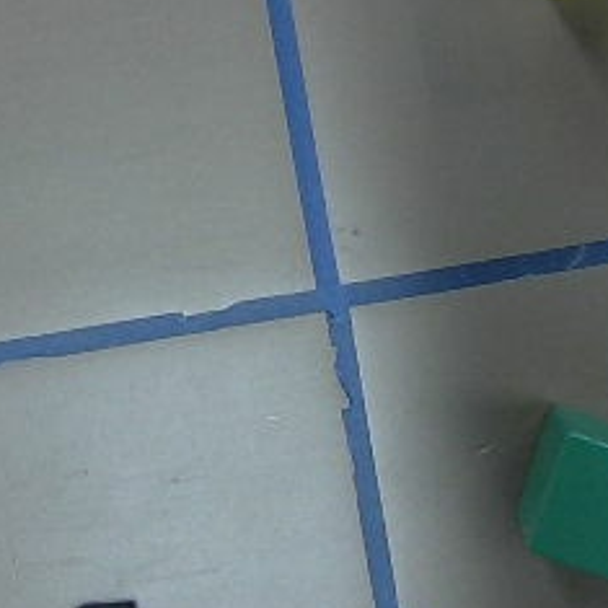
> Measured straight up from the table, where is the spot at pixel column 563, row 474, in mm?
46
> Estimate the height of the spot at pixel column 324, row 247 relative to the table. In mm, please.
0
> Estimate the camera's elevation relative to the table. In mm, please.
496
